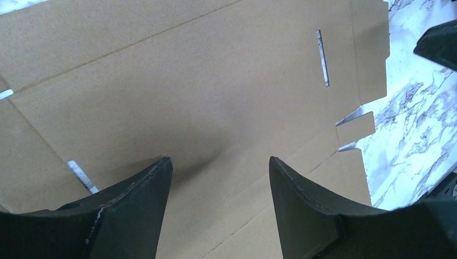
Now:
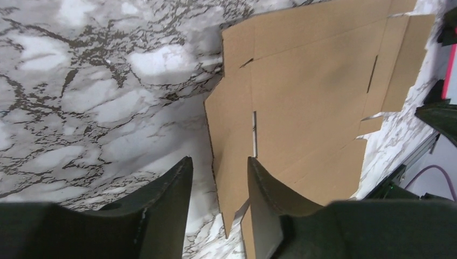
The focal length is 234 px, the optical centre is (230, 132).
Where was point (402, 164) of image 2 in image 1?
[452, 172]
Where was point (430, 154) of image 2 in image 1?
out of view
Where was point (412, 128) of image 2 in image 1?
[451, 123]
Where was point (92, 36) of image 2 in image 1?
out of view
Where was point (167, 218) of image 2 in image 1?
on the gripper
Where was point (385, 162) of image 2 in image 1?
[415, 175]
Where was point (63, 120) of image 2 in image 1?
out of view
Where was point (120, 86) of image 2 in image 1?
out of view
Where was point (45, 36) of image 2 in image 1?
out of view
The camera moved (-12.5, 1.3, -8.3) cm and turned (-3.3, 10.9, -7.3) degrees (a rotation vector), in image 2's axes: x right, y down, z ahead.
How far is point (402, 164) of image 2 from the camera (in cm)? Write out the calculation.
Same point in image 1: (452, 172)
Lens distortion: small
Without the rotation = (452, 172) rotated by (3.3, -10.9, 7.3) degrees = (373, 175)
Shift in x = 373 - 402 = -29 px
Pixels from centre = 373 - 230 = 143 px
Depth = (focal length × move right - pixels from centre × move ahead) / shift = (234 × (-12.5) - 143 × (-8.3)) / (-29) = (-2925 - (-1186.9)) / (-29) = -1738.1 / (-29) = 59.9 cm
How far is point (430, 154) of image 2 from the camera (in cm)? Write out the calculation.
Same point in image 1: out of view, so can't triangulate
Estimated depth ≈ 72.5 cm
